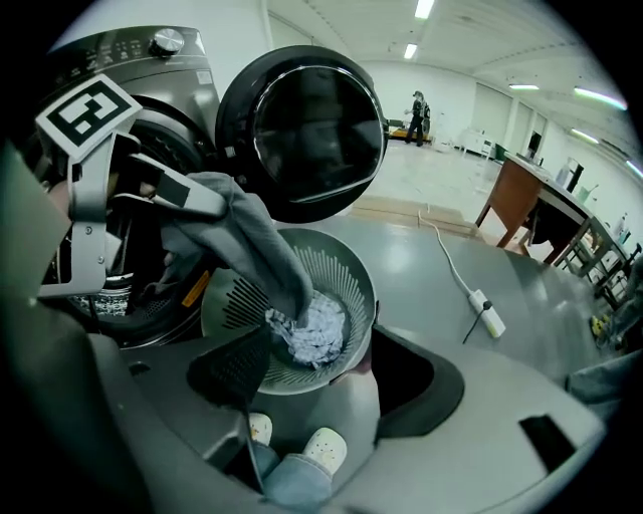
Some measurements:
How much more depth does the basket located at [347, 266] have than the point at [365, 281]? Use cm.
Roughly 7.0 cm farther from the camera.
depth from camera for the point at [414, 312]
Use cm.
Around 45.2 cm.
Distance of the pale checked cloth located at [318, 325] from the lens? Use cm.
The depth is 42.6 cm.
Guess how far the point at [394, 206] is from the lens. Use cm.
It's roughly 106.4 cm from the lens.
